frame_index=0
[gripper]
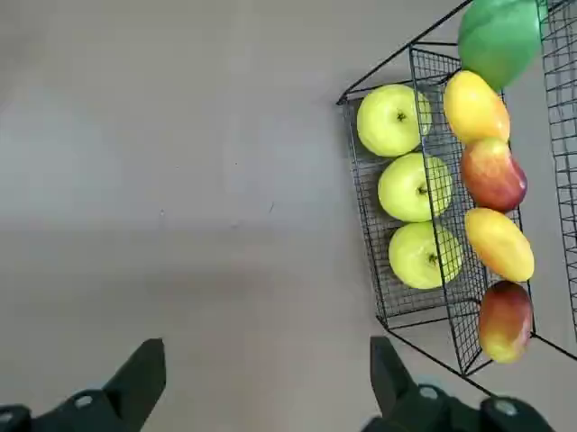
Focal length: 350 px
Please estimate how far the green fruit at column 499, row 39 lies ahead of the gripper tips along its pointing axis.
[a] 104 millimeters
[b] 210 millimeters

[b]

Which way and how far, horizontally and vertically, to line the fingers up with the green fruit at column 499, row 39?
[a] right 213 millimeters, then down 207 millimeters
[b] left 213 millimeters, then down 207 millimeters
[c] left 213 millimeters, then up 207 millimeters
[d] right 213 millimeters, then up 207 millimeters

[d]

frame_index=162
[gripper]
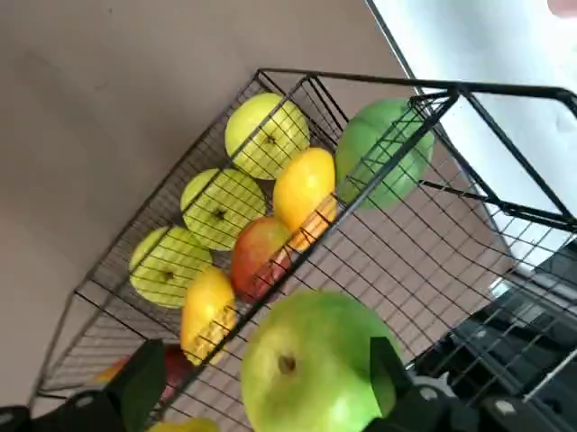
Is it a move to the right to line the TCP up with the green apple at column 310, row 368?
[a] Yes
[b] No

[a]

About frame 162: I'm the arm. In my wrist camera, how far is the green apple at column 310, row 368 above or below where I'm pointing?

Down 10 millimeters

